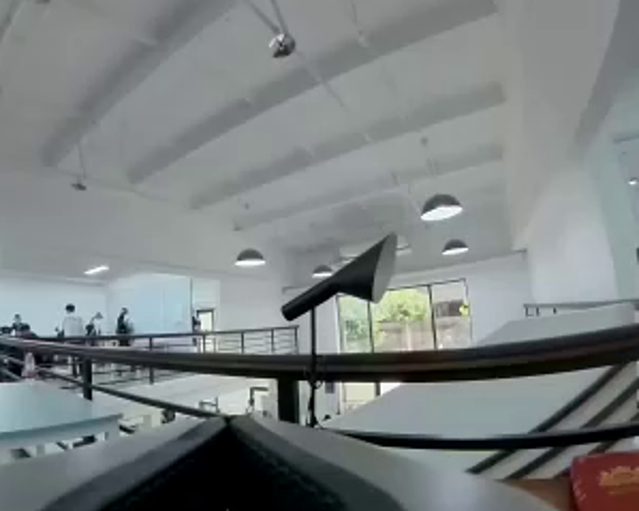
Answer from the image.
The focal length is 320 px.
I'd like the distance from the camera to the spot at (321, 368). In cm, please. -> 99.9
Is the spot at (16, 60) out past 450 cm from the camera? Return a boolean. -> false
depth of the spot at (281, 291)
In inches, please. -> 315.2
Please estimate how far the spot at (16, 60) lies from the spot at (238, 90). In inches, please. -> 102.8
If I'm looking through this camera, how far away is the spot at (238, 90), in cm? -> 376.7
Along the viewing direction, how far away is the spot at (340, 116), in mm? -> 4608
